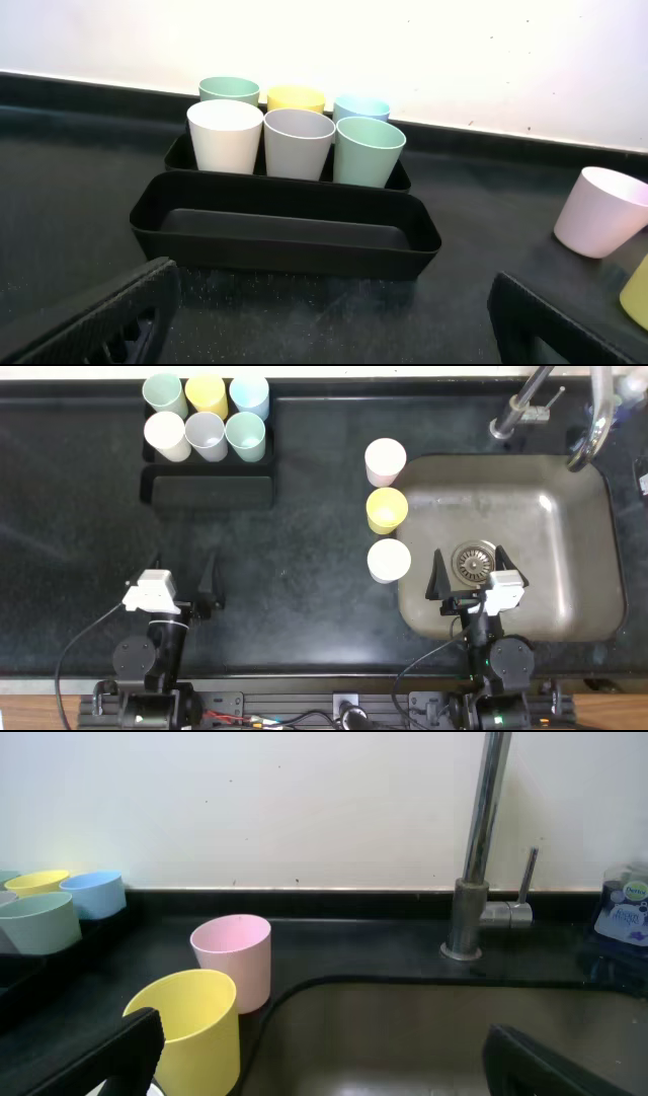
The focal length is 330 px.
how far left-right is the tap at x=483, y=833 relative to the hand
Right 0.139 meters
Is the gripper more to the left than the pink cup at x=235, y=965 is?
No
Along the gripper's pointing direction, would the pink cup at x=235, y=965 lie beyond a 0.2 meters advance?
No
